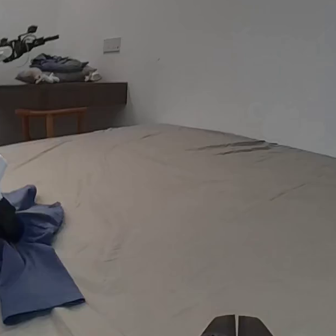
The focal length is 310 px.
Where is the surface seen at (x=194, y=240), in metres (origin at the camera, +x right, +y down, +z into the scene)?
(0.044, 0.126, 0.531)

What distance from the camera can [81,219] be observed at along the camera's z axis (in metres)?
0.60

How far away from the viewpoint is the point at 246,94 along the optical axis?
1.44 metres

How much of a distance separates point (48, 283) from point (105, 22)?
201.1cm

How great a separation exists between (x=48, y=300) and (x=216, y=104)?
135.7 centimetres

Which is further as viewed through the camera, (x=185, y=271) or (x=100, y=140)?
(x=100, y=140)

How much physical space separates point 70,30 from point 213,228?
2262 mm

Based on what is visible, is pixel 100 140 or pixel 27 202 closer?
pixel 27 202

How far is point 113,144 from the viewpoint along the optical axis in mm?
1248

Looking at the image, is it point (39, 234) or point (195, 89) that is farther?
point (195, 89)

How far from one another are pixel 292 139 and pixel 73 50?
5.936 feet

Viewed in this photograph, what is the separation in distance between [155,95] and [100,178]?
1077mm

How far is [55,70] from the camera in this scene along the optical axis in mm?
1824

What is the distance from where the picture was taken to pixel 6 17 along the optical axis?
208.9cm

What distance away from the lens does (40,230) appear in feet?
1.64

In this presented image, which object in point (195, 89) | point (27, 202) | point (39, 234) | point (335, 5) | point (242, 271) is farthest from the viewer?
point (195, 89)

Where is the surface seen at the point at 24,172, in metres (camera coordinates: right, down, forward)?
(-0.432, 0.007, 0.877)

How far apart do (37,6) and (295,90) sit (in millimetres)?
2168

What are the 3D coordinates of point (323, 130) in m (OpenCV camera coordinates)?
(0.667, -0.175, 1.224)

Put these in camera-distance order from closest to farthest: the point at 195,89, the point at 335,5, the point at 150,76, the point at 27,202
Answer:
the point at 27,202
the point at 335,5
the point at 195,89
the point at 150,76

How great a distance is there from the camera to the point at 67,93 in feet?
5.47

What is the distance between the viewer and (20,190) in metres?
0.66

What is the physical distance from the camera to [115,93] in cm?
192.3
